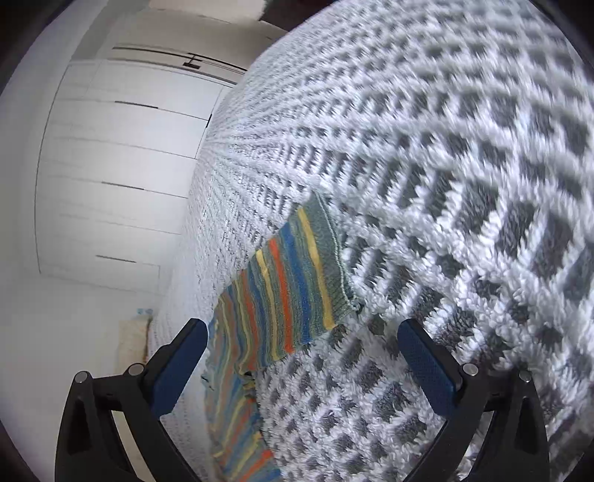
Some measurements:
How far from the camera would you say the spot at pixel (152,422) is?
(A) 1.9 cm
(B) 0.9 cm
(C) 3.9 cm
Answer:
C
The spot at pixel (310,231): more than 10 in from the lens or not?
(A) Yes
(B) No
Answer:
B
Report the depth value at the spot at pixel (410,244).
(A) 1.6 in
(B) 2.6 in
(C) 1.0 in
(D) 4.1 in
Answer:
D
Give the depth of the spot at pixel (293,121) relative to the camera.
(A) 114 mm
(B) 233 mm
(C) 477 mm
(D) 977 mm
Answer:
B
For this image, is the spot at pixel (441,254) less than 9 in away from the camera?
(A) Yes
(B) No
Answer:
A
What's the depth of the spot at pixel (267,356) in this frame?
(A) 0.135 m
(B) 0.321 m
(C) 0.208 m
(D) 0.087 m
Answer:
C
